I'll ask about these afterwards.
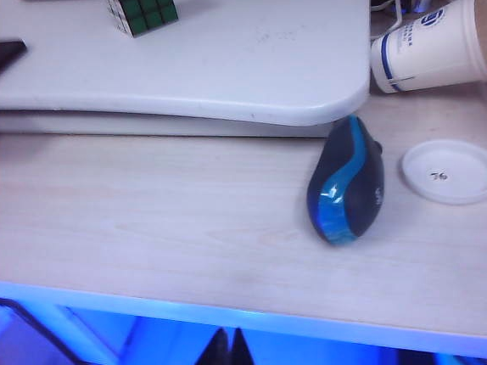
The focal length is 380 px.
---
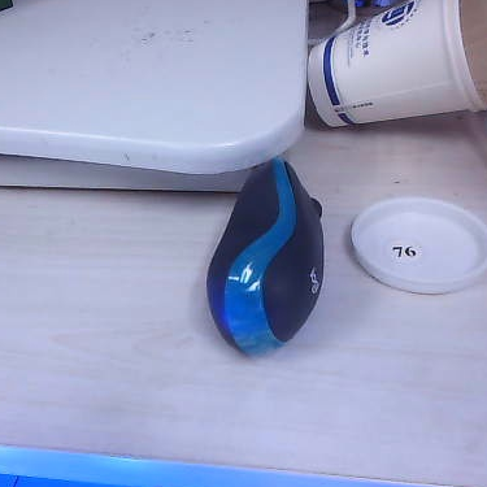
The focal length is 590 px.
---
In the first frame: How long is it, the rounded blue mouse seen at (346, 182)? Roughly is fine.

I'd guess 8 cm.

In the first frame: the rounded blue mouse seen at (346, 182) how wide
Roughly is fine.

Roughly 5 cm.

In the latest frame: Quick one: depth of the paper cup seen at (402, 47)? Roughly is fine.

I'd say 33 cm.

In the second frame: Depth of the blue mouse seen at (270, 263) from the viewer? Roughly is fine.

23 cm, roughly.

